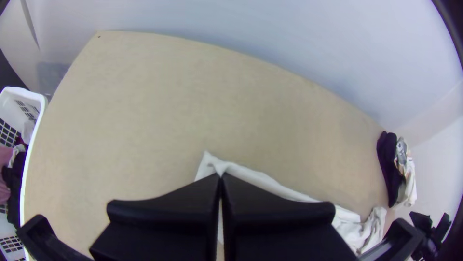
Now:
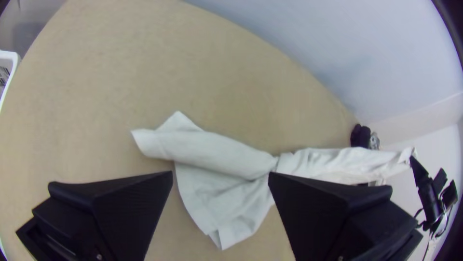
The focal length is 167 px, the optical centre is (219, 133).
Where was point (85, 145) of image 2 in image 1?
[115, 176]
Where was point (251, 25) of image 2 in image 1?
[260, 52]
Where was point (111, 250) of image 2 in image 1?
on the gripper
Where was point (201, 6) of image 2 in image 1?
[210, 40]
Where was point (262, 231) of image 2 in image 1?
hidden
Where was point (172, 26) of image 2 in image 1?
[184, 65]
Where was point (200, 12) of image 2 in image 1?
[209, 47]
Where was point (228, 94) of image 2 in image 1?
[241, 125]
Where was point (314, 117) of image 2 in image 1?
[333, 134]
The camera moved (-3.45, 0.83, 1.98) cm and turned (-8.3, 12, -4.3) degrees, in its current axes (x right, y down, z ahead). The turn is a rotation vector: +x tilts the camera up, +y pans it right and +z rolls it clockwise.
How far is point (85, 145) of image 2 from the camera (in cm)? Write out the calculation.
Same point in image 1: (115, 176)
Lens distortion: too large to triangulate
Depth ≈ 15.6 cm
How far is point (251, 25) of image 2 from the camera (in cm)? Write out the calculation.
Same point in image 1: (260, 52)
Lens distortion: too large to triangulate
Depth ≈ 34.4 cm
